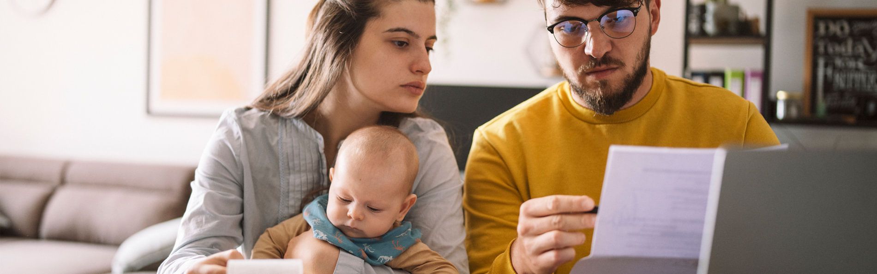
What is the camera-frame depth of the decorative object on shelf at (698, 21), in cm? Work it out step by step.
Edges: (697, 2), (697, 35)
True size across the view: about 14.8 cm
Size in the image = 35 - 2 = 33 px
Focal length: about 630 px
Depth = focal length * true size / size in the image = 630 * 14.8 / 33 = 282.5 cm
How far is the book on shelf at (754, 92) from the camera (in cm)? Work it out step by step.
Edges: (759, 68), (758, 110)
True size across the view: about 17.8 cm
Size in the image = sqrt((759 - 758)^2 + (110 - 68)^2) = 42 px
Depth = focal length * true size / size in the image = 630 * 17.8 / 42 = 267.0 cm
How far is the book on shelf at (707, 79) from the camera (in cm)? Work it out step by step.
Edges: (689, 78), (725, 78)
True size across the view: about 15.6 cm
Size in the image = 725 - 689 = 36 px
Depth = focal length * true size / size in the image = 630 * 15.6 / 36 = 273.0 cm
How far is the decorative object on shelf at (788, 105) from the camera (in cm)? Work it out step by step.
Edges: (785, 91), (785, 120)
True size across the view: about 12.7 cm
Size in the image = 120 - 91 = 29 px
Depth = focal length * true size / size in the image = 630 * 12.7 / 29 = 275.9 cm
